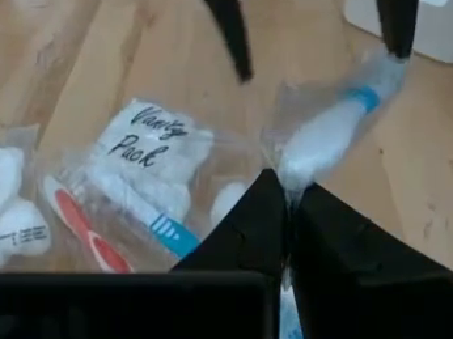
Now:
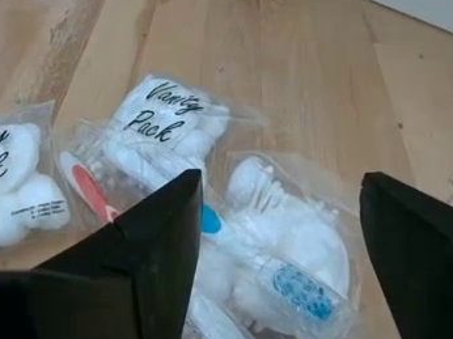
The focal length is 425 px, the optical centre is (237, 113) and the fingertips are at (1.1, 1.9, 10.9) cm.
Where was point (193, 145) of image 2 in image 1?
[176, 171]
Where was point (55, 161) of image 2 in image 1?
[38, 186]
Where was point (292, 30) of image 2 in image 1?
[276, 55]
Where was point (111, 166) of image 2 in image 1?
[95, 191]
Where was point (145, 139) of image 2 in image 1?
[129, 164]
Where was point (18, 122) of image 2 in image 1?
[2, 146]
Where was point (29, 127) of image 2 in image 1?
[13, 151]
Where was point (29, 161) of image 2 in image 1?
[11, 186]
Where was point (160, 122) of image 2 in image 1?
[144, 147]
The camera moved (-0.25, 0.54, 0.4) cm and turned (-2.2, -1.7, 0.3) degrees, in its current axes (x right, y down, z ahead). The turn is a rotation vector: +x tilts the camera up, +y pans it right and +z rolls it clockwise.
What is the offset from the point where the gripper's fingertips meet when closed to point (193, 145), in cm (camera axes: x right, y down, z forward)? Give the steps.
Same point in image 1: (176, 171)
Lens distortion: small, but the parallax is too slight for a reliable depth
Depth ≈ 24.5 cm
Right of the camera = (x - centre x) * depth / focal length = (193 - 237) * 24.5 / 425 = -2.5 cm
Down from the camera = (y - centre y) * depth / focal length = (145 - 113) * 24.5 / 425 = 1.8 cm
From the fingertips = (right, down, depth) - fingertips = (-2.5, 1.8, 24.5) - (1.1, 1.9, 10.9) = (-3.6, -0.1, 13.6) cm
Would the fingertips close on that exact spot? no
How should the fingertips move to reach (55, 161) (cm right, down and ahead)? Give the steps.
Same point in image 1: (38, 186)
Lens distortion: small
Without the rotation = (38, 186) rotated by (2.2, 1.7, -0.3) degrees = (55, 169)
Disparity in y = 169 - 161 = 8 px, too small to triangulate
Depth ≈ 25.3 cm
Right of the camera = (x - centre x) * depth / focal length = (55 - 237) * 25.3 / 425 = -10.8 cm
Down from the camera = (y - centre y) * depth / focal length = (161 - 113) * 25.3 / 425 = 2.9 cm
From the fingertips = (right, down, depth) - fingertips = (-10.8, 2.9, 25.3) - (1.1, 1.9, 10.9) = (-11.9, 1.0, 14.4) cm
Would the fingertips close on that exact spot? no
